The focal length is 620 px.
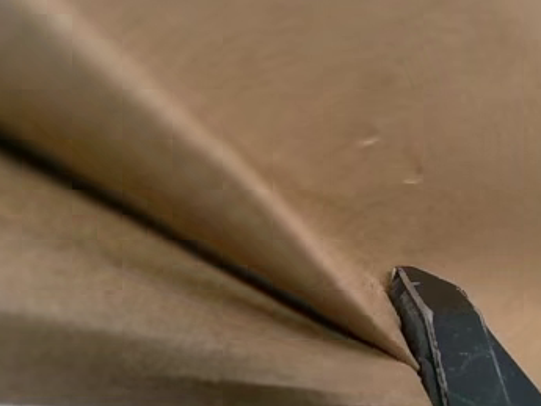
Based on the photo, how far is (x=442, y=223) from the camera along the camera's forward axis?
4.02 inches

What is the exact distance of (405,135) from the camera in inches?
3.74

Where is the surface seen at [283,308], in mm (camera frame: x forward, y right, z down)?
(65, 1, 11)

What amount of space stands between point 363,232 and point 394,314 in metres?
0.019

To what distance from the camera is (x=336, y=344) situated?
2.57 inches

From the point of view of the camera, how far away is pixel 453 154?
101 mm

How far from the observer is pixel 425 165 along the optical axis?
98 millimetres

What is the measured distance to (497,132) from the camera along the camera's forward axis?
105 millimetres

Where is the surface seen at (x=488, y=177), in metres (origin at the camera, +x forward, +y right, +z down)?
(0.105, 0.037, -0.004)

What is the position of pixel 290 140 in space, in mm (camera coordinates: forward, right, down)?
(85, 3, -8)

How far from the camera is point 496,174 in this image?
0.347 feet

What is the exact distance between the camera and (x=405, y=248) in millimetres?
98

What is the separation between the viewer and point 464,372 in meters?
0.064

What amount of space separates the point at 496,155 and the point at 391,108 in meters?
0.024
